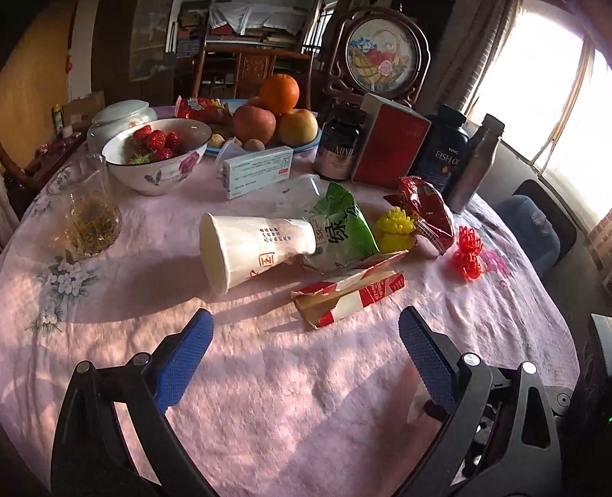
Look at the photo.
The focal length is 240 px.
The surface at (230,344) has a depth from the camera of 159 mm.
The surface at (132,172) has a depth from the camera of 192 mm.
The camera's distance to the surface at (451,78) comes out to 873 mm.
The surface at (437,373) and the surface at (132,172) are 292 mm apart.
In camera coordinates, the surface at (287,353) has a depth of 166 mm.
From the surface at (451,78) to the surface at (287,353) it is 1479 mm.
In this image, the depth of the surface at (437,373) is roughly 69 mm.
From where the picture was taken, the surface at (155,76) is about 1437 mm away.
